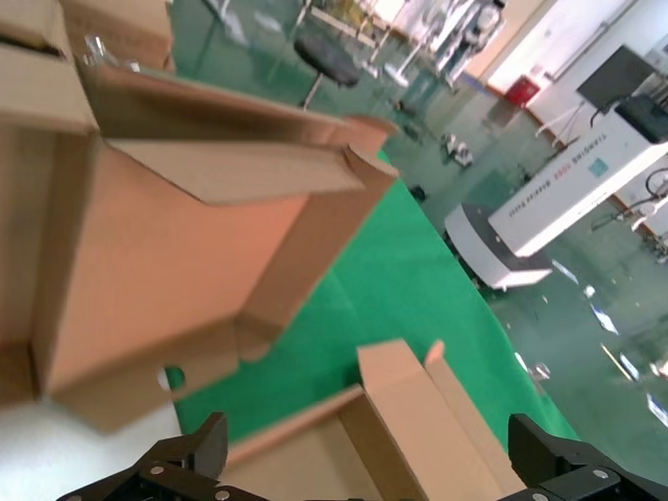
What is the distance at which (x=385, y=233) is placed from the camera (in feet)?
2.390

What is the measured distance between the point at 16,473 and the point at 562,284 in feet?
11.461

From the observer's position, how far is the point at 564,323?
2.751m

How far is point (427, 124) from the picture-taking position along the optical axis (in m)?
3.878

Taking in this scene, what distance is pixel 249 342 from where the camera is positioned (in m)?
0.432

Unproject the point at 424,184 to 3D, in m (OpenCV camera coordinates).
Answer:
(0.640, -0.499, 2.977)

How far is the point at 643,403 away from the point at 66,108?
339.5 cm

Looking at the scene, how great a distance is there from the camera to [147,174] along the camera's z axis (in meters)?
0.207

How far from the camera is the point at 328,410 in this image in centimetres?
39.6

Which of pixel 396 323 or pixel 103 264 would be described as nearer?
pixel 103 264

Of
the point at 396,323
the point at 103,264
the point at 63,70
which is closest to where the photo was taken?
the point at 63,70

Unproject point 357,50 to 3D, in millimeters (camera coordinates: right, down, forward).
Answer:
(214, -2041, 4104)

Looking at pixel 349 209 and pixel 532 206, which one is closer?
pixel 349 209

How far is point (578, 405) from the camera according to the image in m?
2.199

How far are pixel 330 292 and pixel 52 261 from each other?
358 mm

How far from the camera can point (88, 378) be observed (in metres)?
0.324

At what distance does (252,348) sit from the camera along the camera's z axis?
431mm

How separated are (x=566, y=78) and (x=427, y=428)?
6648 millimetres

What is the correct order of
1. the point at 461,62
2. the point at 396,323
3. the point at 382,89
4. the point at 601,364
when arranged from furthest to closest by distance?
the point at 461,62 > the point at 382,89 > the point at 601,364 > the point at 396,323

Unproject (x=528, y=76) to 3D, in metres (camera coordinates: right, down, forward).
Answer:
(2.700, -2.473, 5.688)

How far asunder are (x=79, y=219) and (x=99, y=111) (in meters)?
0.055

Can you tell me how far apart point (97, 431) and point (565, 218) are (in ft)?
7.500
